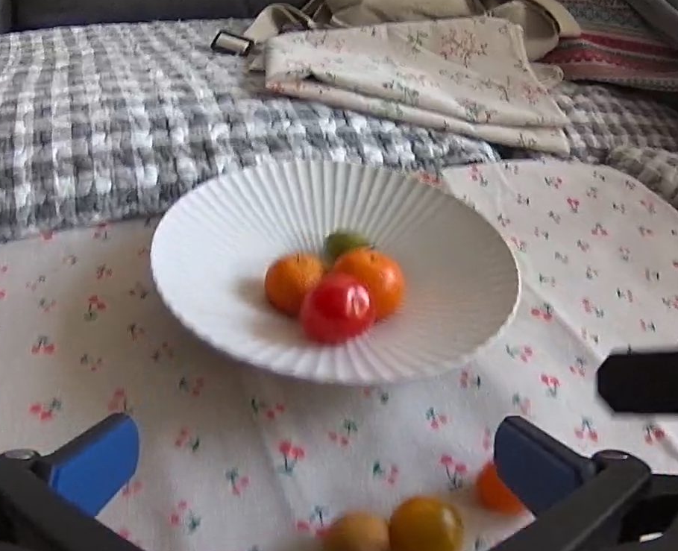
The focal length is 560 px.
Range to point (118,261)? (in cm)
Maybe 34.9 centimeters.
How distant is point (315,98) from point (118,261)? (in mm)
Just about 225 millimeters.
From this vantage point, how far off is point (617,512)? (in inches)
The depth is 2.9 inches.
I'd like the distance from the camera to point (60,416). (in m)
About 0.247 meters.
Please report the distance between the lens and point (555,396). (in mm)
Approximately 290 millimeters.
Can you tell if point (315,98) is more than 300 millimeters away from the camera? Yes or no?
Yes.
